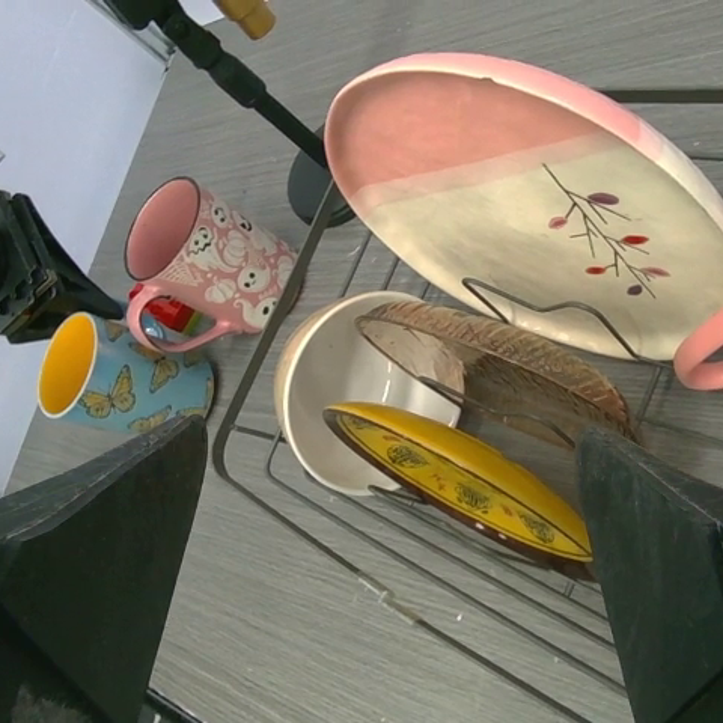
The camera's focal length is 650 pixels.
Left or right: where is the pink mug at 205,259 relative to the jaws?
left
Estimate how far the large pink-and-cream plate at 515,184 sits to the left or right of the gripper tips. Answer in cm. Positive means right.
5.3
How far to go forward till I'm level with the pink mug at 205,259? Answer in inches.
11.0
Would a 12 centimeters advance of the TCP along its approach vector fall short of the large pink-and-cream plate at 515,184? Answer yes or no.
yes
